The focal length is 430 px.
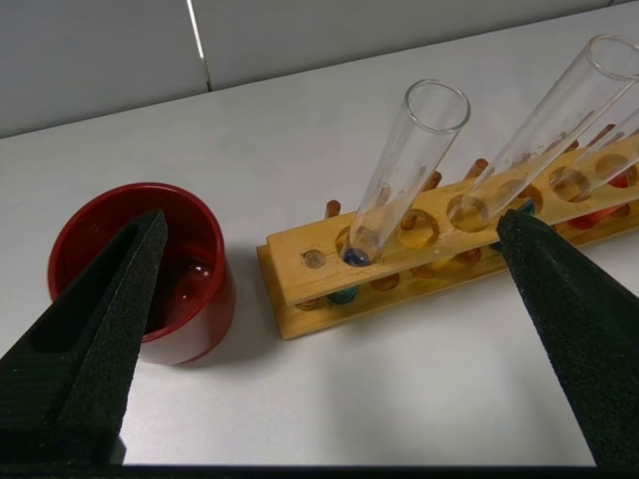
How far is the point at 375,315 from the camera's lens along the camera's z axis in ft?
0.94

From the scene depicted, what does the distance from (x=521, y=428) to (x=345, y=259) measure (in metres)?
0.16

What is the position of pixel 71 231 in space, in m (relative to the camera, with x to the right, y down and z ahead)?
(-0.120, -0.004, 0.202)

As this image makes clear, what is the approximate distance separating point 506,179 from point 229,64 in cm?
24.8

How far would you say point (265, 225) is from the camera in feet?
1.01

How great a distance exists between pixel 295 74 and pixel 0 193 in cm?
25.3

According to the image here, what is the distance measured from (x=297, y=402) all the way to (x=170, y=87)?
10.34 inches

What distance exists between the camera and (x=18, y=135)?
33.1 centimetres

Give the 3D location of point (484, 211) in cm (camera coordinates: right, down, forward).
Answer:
(8.2, -1.4, 21.8)

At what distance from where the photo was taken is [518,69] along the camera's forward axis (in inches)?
15.30

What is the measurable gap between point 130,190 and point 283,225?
4.75 inches

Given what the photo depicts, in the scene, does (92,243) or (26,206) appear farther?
(26,206)

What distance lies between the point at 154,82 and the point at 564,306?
33.5 cm

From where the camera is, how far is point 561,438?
0.26 meters

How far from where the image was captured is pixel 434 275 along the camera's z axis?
0.28 m

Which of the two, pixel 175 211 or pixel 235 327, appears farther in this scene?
pixel 235 327

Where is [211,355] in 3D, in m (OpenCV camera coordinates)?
(-0.068, 0.073, 0.268)

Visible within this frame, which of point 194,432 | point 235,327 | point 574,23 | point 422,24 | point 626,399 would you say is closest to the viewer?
point 626,399

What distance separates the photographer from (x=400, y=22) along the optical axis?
370 mm

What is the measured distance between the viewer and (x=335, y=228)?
0.21 m

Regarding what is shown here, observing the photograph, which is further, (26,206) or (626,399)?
(26,206)

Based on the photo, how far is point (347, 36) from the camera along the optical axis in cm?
36.3

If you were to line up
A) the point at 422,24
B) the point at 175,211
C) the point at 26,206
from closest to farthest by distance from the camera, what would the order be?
the point at 175,211
the point at 26,206
the point at 422,24
